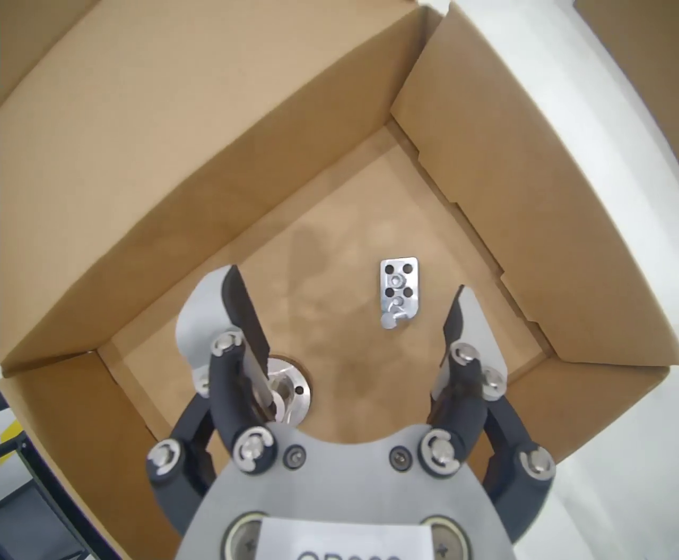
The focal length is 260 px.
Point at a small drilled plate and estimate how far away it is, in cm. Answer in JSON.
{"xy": [399, 292], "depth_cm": 18.7}
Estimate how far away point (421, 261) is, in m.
0.19
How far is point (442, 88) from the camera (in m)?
0.14
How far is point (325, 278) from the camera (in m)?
0.19
